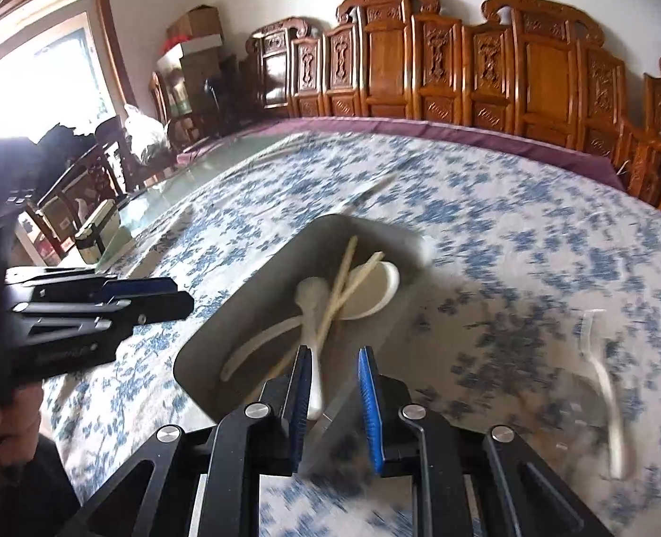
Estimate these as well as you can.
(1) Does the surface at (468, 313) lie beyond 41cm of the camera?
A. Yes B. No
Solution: B
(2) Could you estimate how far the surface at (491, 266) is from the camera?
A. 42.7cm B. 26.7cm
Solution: B
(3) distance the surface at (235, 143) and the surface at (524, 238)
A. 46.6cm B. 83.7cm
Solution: B
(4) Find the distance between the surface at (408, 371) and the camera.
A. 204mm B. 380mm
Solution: A
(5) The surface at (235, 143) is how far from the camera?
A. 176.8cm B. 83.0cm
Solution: B
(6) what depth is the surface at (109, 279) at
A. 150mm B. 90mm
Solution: A
